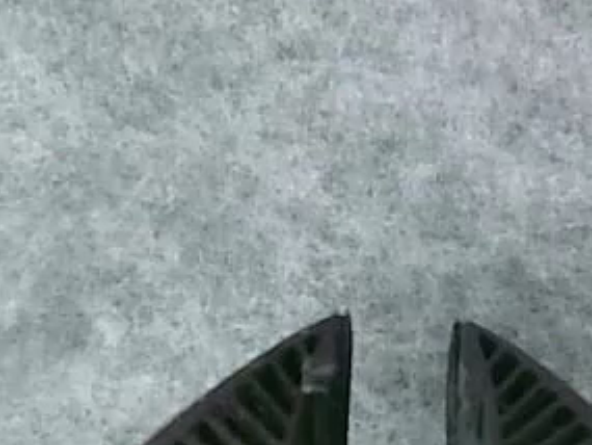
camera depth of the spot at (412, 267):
0.15 m
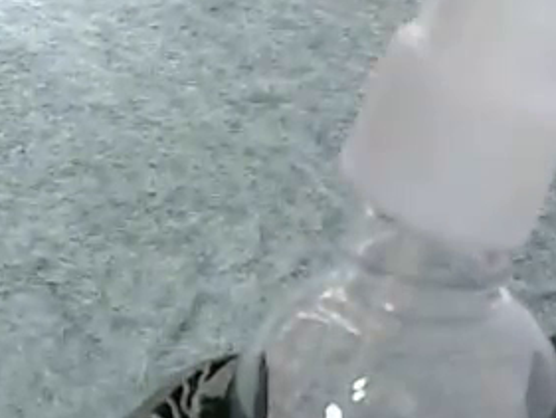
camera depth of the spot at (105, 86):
0.36 m
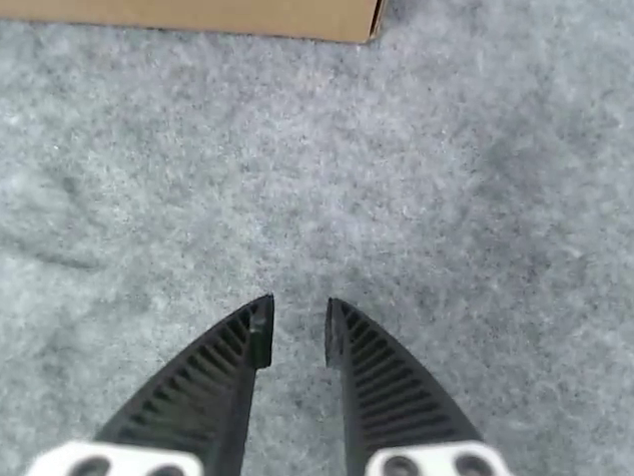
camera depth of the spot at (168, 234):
0.15 m
